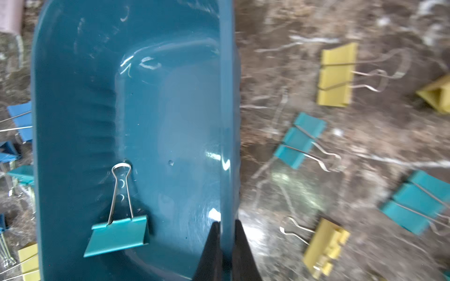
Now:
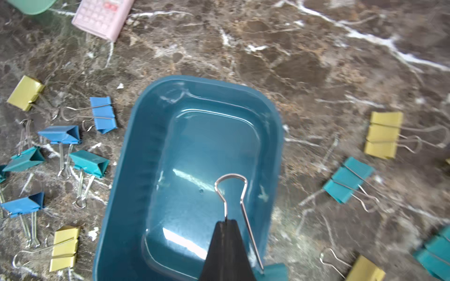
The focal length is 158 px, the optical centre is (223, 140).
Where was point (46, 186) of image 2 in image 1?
[4, 207]
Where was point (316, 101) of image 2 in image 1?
[257, 53]
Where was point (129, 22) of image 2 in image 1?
[28, 4]
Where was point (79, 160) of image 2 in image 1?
[22, 177]
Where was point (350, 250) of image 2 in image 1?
[312, 216]
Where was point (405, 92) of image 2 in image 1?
[364, 15]
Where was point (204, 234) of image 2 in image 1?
hidden
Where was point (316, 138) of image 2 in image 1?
[261, 99]
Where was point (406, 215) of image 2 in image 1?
[372, 167]
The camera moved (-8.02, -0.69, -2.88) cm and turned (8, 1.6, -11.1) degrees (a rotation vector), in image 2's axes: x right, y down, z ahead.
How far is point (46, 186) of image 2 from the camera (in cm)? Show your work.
In image 1: (4, 207)
Lens distortion: small
With the camera's turn undone = (4, 207) rotated by (-8, -1.6, 11.1) degrees = (-34, 188)
Shift in x = -34 - 46 = -80 px
Pixels from centre = -34 - 223 = -257 px
Depth = (focal length * move right - pixels from centre * move ahead) / shift = (158 * (-8.02) - (-257) * (-2.88)) / (-80) = (-1267.16 - 740.16) / (-80) = -2007.32 / (-80) = 25.1 cm
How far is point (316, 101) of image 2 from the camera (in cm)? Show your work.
In image 1: (257, 53)
Lens distortion: small, but non-square pixels can throw off triangulation
Depth by eye ≈ 21.4 cm
